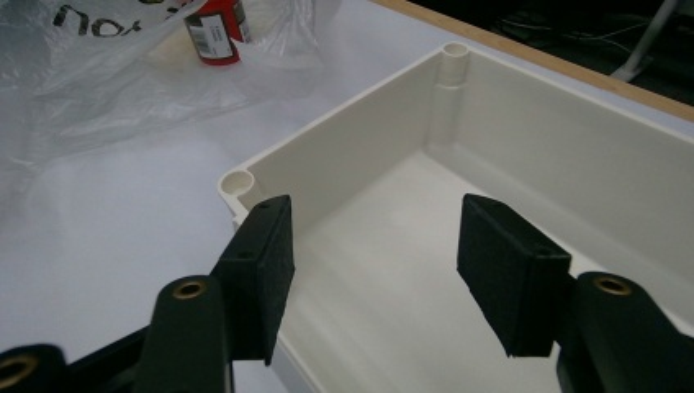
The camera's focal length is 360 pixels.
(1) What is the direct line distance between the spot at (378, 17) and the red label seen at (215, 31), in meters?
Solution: Close to 0.204 meters.
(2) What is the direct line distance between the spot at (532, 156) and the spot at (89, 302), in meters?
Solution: Close to 0.312 meters.
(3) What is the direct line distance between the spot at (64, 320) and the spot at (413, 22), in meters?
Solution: Close to 0.446 meters.
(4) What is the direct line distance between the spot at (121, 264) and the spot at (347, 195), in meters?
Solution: Close to 0.165 meters.
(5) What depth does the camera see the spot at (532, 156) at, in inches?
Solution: It's roughly 9.7 inches from the lens.
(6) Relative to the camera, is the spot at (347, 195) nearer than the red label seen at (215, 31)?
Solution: yes
